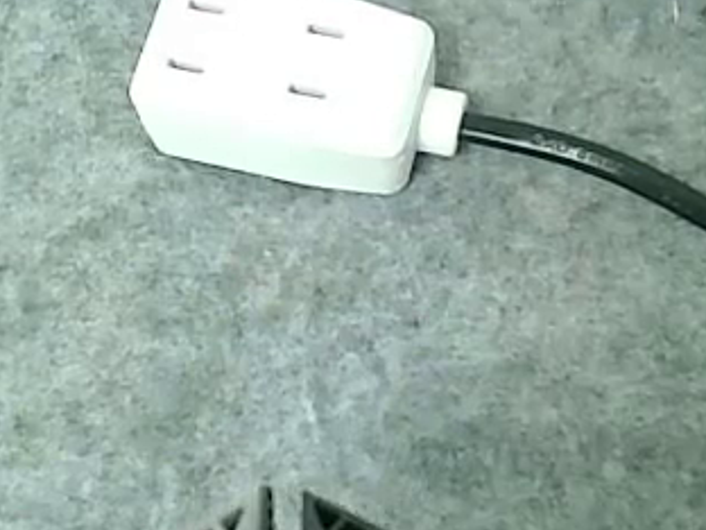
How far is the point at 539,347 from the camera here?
0.658ft

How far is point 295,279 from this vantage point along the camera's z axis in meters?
0.212

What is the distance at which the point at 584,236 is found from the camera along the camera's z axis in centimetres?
20.3

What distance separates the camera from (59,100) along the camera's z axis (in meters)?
0.230
